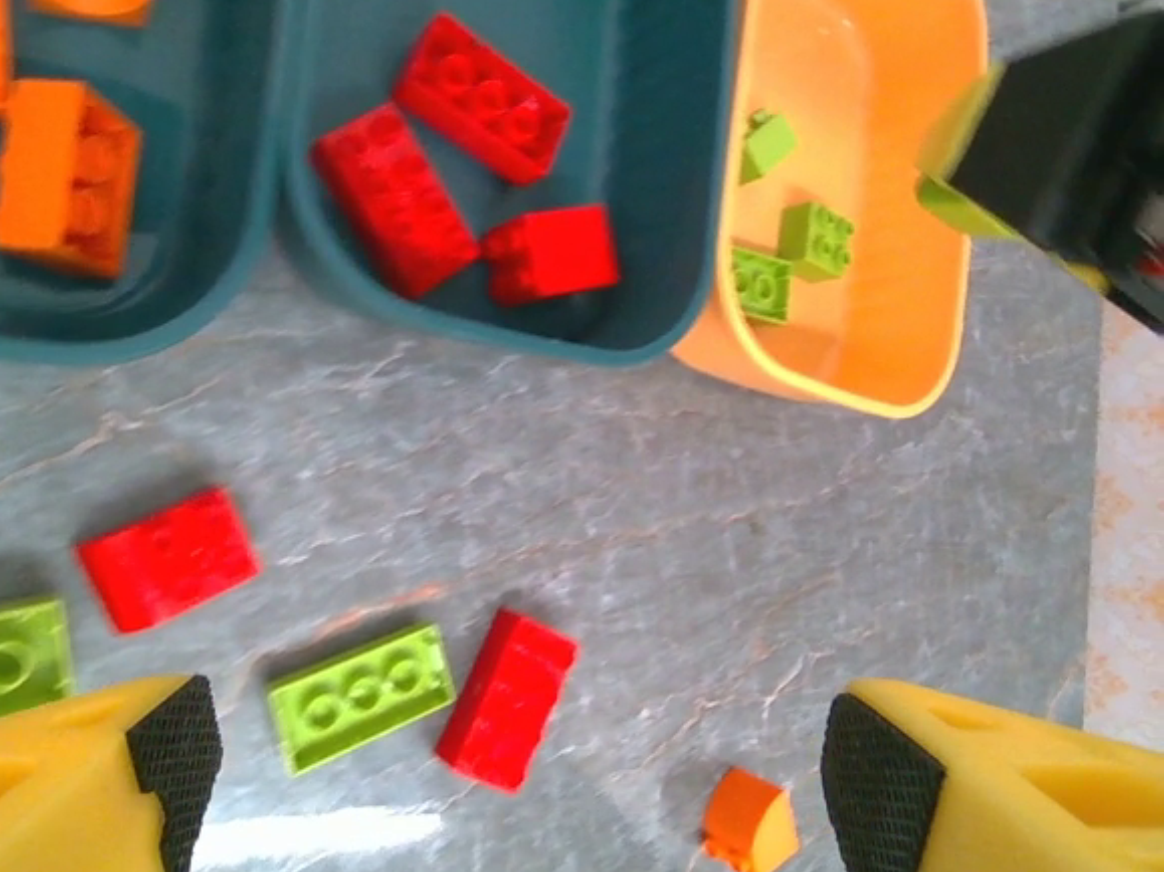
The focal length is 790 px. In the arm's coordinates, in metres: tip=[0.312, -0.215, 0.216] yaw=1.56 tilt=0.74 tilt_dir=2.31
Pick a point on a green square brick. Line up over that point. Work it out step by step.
Green square brick: pixel (1, 662)
Where the gripper would land: (204, 548)
Gap right in the image ~ -0.056 m
Gap up in the image ~ -0.028 m
Image right, in the arm's axes = (cos(yaw), sin(yaw)) = (cos(1.56), sin(1.56)) = (0.011, 1.000)
Image up, in the arm's axes = (-sin(yaw), cos(yaw)) = (-1.000, 0.011)
Move = gap right * image right + gap up * image up = -0.056 * (0.011, 1.000) + (-0.028) * (-1.000, 0.011) = (0.027, -0.056) m
Goal = tip + move = (0.312, -0.215) + (0.027, -0.056) = (0.339, -0.271) m
Length of the move = sqrt(0.027**2 + (-0.056)**2) = 0.062 m
Lined up before the move (within 0.02 m)? 0.062 >= 0.02, so no
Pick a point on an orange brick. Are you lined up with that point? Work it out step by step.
Orange brick: pixel (67, 163)
Where the gripper would land: (204, 548)
Gap right in the image ~ -0.040 m
Gap up in the image ~ 0.112 m
Image right, in the arm's axes = (cos(yaw), sin(yaw)) = (cos(1.56), sin(1.56)) = (0.011, 1.000)
Image up, in the arm's axes = (-sin(yaw), cos(yaw)) = (-1.000, 0.011)
Move = gap right * image right + gap up * image up = -0.040 * (0.011, 1.000) + 0.112 * (-1.000, 0.011) = (-0.112, -0.039) m
Goal = tip + move = (0.312, -0.215) + (-0.112, -0.039) = (0.200, -0.254) m
Length of the move = sqrt((-0.112)**2 + (-0.039)**2) = 0.119 m
Lined up (within 0.02 m)? 0.119 >= 0.02, so no
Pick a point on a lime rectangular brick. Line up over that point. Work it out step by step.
Lime rectangular brick: pixel (366, 692)
Where the gripper would land: (204, 548)
Gap right in the image ~ 0.058 m
Gap up in the image ~ -0.058 m
Image right, in the arm's axes = (cos(yaw), sin(yaw)) = (cos(1.56), sin(1.56)) = (0.011, 1.000)
Image up, in the arm's axes = (-sin(yaw), cos(yaw)) = (-1.000, 0.011)
Move = gap right * image right + gap up * image up = 0.058 * (0.011, 1.000) + (-0.058) * (-1.000, 0.011) = (0.059, 0.057) m
Goal = tip + move = (0.312, -0.215) + (0.059, 0.057) = (0.371, -0.158) m
Length of the move = sqrt(0.059**2 + 0.057**2) = 0.082 m
Lined up before the move (within 0.02 m)? 0.082 >= 0.02, so no
